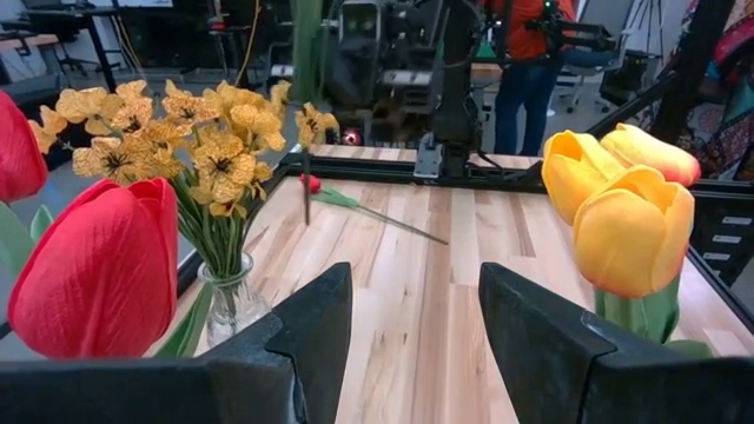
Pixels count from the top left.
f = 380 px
Query: Reading the picture like a line of English text, which of the green-stemmed orange tulip near (634, 218) or the red tulip near (92, 295) would you reach first? Format: JSON
Result: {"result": "the red tulip"}
Query: To make the red tulip near (92, 295) bump the green-stemmed orange tulip near (634, 218) by a sideways shove, should the shove go rightward or leftward, as the camera sees it? Format: JSON
Result: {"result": "rightward"}
